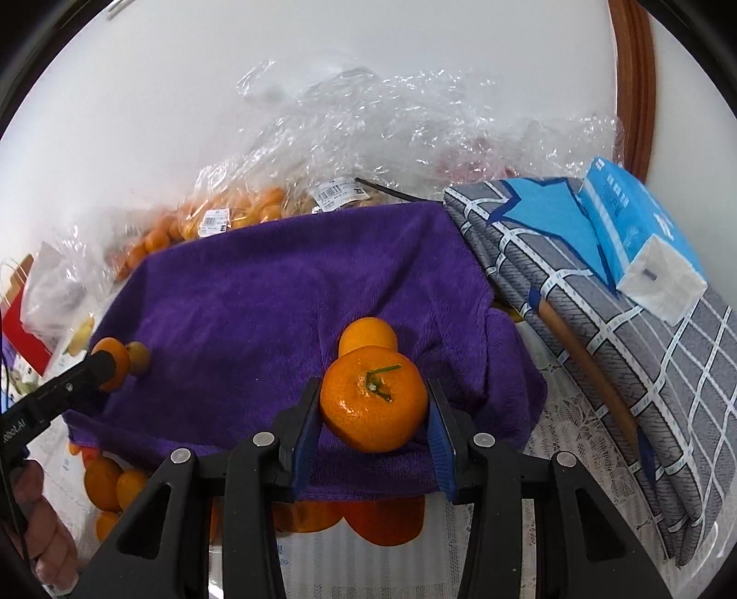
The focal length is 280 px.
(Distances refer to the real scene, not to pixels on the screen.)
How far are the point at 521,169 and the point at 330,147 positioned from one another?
22.8 cm

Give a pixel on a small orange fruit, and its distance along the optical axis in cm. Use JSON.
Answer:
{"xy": [369, 335], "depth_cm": 14.0}

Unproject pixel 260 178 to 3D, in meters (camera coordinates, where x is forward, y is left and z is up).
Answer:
(0.305, 0.140, 0.167)

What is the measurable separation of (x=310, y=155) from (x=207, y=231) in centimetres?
15.7

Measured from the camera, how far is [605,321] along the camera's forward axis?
0.364 ft

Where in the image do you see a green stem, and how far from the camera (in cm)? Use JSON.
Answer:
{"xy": [372, 387], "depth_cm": 9.7}

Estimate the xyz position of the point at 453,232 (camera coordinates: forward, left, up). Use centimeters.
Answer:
(19.4, -5.8, 5.8)

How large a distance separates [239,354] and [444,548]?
6.70 inches

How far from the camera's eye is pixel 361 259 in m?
0.226

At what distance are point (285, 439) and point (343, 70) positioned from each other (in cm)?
39.5

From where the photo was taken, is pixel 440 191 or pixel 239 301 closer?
pixel 239 301

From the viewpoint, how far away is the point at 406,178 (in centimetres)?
26.8

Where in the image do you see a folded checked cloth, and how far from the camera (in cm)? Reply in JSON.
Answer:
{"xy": [613, 369], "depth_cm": 10.2}

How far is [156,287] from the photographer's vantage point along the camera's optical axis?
238 mm

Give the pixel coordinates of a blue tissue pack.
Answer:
[640,244]

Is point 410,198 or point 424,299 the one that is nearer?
point 424,299

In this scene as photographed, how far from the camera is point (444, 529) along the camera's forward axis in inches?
3.92

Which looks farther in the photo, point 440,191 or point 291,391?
point 440,191

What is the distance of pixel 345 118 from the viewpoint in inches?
11.18

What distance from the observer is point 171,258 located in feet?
0.797

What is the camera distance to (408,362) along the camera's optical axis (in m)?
0.109
